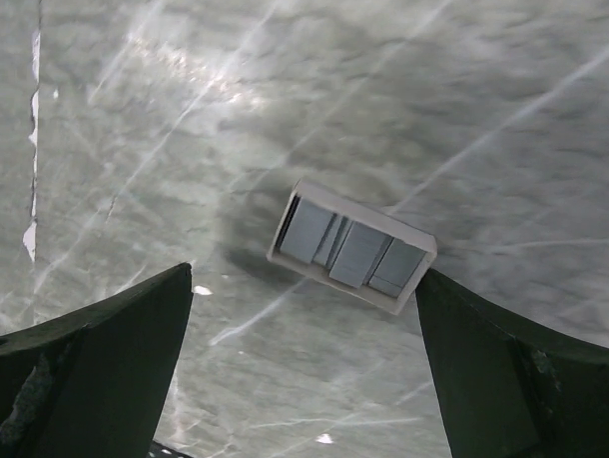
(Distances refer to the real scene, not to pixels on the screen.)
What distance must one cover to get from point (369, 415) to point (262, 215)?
0.12 m

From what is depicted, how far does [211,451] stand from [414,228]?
0.636 ft

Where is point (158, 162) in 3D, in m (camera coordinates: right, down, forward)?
(-0.057, -0.026, 0.154)

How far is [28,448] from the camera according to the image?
72mm

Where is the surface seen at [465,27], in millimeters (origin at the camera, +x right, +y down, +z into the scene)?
(46, -58, 110)

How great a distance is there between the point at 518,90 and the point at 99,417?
14.1 cm

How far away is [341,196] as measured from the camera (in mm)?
143

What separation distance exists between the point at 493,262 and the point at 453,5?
0.09m

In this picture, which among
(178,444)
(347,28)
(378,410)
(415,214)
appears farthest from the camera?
(178,444)

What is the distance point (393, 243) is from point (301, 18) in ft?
0.27

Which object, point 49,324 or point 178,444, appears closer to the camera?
point 49,324

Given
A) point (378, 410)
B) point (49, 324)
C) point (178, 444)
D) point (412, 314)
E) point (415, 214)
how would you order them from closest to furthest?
1. point (49, 324)
2. point (415, 214)
3. point (412, 314)
4. point (378, 410)
5. point (178, 444)

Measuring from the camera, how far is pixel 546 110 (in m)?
0.12

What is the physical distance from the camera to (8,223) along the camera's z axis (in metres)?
0.19

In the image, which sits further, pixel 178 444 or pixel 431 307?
pixel 178 444

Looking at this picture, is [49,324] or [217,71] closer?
[49,324]

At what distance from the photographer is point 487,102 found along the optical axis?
0.12 meters

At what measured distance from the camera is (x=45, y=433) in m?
0.07

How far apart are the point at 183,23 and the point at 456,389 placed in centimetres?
13.8

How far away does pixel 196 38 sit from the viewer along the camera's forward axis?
0.13 meters

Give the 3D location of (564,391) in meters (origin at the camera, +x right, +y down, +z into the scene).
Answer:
(0.040, 0.025, 0.058)

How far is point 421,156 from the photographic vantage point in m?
0.13

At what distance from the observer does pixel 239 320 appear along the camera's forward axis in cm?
18.3
